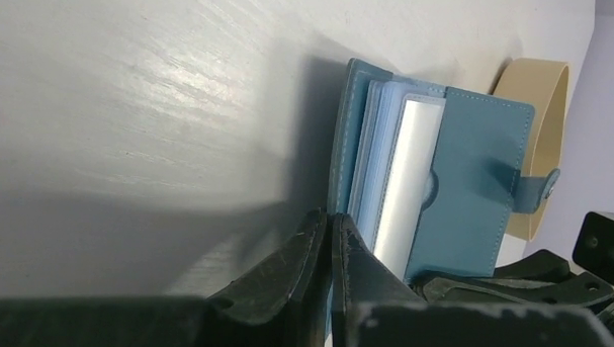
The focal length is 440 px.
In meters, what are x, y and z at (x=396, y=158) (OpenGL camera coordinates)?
(0.032, 0.005, -0.156)

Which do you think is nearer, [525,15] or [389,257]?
[389,257]

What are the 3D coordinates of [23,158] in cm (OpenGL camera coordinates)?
(-5.6, 0.3, -9.2)

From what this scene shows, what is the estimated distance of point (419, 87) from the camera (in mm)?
155

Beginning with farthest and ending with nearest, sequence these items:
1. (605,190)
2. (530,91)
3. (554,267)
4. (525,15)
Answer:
(605,190) → (525,15) → (530,91) → (554,267)

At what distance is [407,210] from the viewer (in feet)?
0.57

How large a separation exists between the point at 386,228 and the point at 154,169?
0.09m

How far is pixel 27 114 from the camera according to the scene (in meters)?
0.09

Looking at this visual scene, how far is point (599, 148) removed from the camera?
69.3 cm

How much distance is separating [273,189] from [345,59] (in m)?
0.06

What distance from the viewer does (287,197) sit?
6.37 inches

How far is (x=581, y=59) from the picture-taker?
0.66 metres

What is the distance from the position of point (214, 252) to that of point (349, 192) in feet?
0.16

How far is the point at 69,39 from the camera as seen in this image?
0.09 m

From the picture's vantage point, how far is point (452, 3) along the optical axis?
23.1cm

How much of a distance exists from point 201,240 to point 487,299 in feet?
0.53

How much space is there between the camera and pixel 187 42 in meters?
0.11

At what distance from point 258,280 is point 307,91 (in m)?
0.08

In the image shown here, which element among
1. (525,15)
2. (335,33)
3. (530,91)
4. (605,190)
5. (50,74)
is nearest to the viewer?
(50,74)

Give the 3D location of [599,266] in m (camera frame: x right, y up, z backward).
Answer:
(0.201, -0.064, -0.282)

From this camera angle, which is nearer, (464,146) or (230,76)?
(230,76)

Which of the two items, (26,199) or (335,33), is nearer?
(26,199)

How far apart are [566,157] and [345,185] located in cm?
72.0
